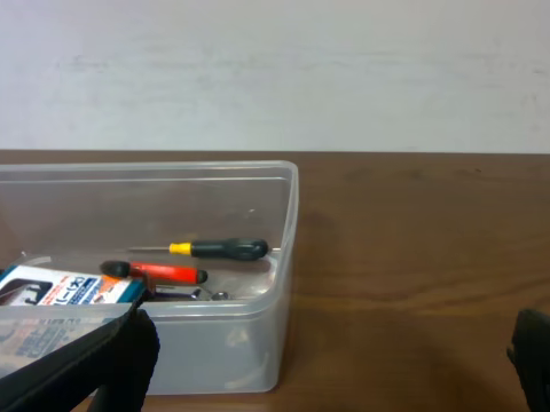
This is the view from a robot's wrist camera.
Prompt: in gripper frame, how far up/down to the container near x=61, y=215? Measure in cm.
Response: 8.9 centimeters down

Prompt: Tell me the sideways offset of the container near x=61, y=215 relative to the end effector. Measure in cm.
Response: 26.7 centimeters to the left

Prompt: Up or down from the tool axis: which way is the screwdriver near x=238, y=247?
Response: down

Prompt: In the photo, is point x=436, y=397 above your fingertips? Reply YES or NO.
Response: NO

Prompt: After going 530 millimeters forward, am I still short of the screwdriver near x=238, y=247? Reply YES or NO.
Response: NO

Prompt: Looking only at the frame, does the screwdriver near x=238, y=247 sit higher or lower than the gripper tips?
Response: higher

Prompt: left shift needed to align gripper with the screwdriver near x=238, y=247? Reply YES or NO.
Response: YES

